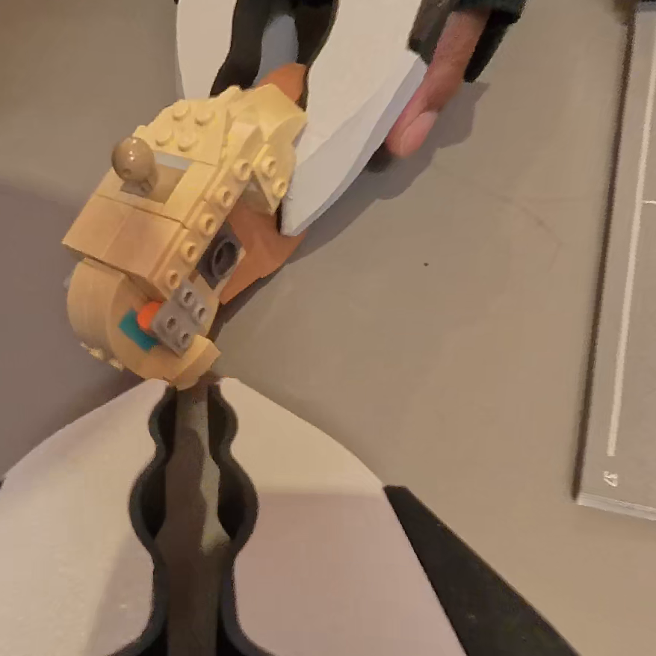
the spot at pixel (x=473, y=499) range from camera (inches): 7
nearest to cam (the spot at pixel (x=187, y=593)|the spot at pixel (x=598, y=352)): spot at pixel (x=187, y=593)
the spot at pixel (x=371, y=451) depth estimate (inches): 7
